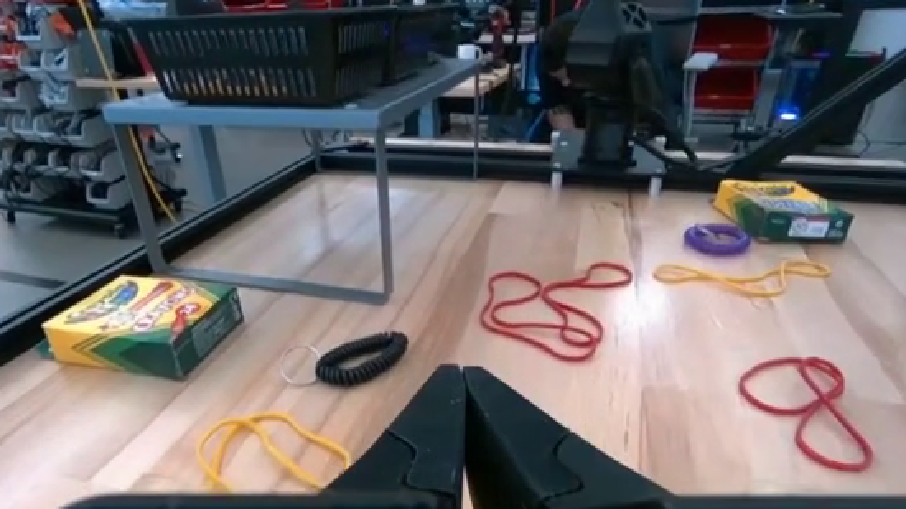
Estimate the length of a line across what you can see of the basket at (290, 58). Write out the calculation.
Actual size ≈ 15.7 cm
Edges: (150, 64), (386, 55)
Size in pixels = √((386 − 150)² + (64 − 55)²) = 236 px
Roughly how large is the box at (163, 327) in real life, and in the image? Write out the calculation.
Actual size ≈ 10.6 cm
Edges: (57, 316), (226, 334)
Size in pixels = √((226 − 57)² + (334 − 316)²) = 170 px
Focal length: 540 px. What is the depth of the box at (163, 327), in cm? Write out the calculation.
Distance from the camera = focal length × actual size ÷ size in pixels = 540 × 10.6 ÷ 170 = 33.7 cm
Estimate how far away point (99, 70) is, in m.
2.237
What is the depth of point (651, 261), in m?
0.442
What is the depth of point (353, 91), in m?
0.356
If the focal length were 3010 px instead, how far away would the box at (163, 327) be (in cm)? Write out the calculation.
Distance from the camera = focal length × actual size ÷ size in pixels = 3010 × 10.6 ÷ 170 = 187.7 cm
